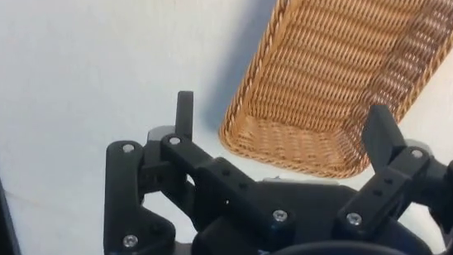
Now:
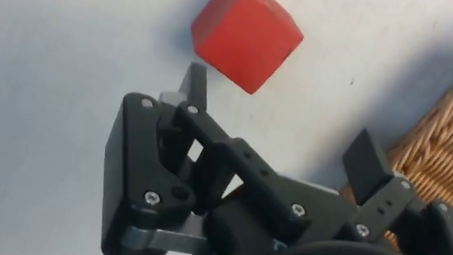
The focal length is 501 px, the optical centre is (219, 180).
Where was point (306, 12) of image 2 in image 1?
out of view
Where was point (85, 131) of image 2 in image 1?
[65, 43]
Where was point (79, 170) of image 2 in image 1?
[72, 72]
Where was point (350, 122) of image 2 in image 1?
out of view
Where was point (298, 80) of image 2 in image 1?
out of view
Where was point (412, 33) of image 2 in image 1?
out of view
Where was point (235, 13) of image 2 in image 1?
out of view
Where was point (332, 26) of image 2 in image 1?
out of view
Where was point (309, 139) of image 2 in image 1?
[225, 9]
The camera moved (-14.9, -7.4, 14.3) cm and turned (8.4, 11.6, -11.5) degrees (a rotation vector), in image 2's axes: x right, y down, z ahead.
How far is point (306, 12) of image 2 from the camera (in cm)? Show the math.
In image 1: out of view, so can't triangulate
Depth by eye ≈ 35.1 cm
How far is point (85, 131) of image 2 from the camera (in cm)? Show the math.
In image 1: (65, 43)
Lens distortion: small
With the camera's turn undone = (65, 43) rotated by (-8.4, -11.6, 11.5) degrees = (-21, 72)
Parallax in x = -21 - 85 = -106 px
Pixels from centre = -21 - 219 = -240 px
Depth = (focal length * move right - pixels from centre * move ahead) / parallax = (501 * (-14.9) - (-240) * 14.3) / (-106) = (-7464.9 - (-3432)) / (-106) = -4032.9 / (-106) = 38.0 cm
